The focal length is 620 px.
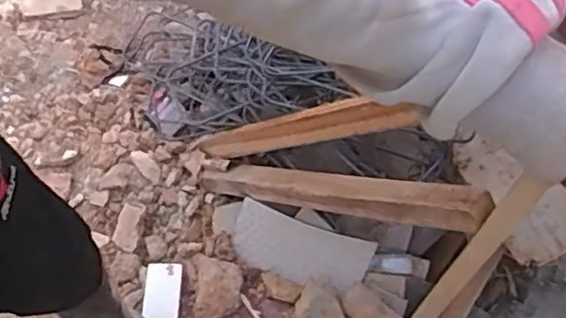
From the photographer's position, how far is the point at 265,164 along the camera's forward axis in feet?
4.417

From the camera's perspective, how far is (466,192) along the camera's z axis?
942 mm

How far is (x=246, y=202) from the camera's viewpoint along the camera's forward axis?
4.407 feet

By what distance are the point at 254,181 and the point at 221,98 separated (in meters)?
0.252

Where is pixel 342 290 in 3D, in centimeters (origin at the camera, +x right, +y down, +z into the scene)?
(11.7, 25.9, 122.5)

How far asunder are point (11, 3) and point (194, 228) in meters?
0.853

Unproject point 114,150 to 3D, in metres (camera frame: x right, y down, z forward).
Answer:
(-0.389, -0.019, 1.446)

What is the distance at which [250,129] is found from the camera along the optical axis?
128.8 cm

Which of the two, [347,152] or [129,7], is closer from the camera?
[347,152]

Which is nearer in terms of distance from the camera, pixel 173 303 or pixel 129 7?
pixel 173 303

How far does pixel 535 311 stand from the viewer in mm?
1299

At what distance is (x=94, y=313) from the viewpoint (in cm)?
106.1

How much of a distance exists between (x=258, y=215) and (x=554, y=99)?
1092 millimetres

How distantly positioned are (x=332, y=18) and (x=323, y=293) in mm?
1031

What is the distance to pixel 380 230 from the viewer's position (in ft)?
4.285

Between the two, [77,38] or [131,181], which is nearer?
[131,181]

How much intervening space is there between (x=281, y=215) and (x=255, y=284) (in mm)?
154

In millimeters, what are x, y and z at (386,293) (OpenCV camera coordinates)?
(207, 267, 1242)

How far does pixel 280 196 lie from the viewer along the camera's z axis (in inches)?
49.35

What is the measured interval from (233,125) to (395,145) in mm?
353

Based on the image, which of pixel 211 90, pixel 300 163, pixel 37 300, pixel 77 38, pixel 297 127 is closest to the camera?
pixel 37 300

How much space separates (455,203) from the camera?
36.67 inches

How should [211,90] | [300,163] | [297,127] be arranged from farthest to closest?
[211,90] → [300,163] → [297,127]
